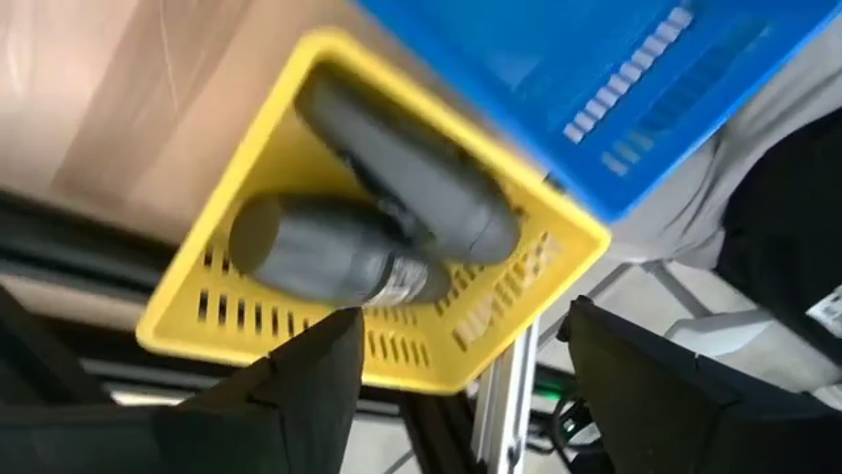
For the fingers to line up with the yellow tray at (209, 310), the hand should shift 9.0 cm left.
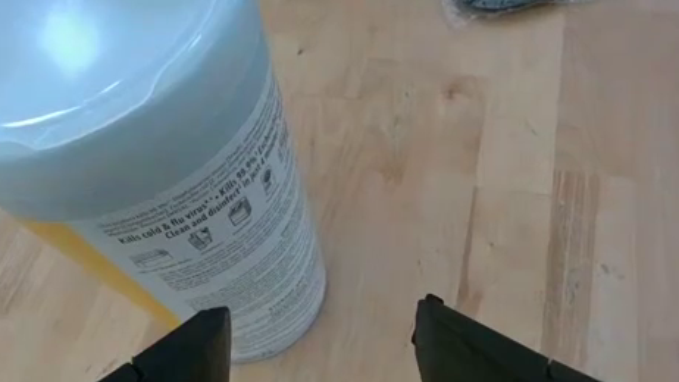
For the fingers to line up with the white cylinder at (119, 140), the hand should shift 4.8 cm left.
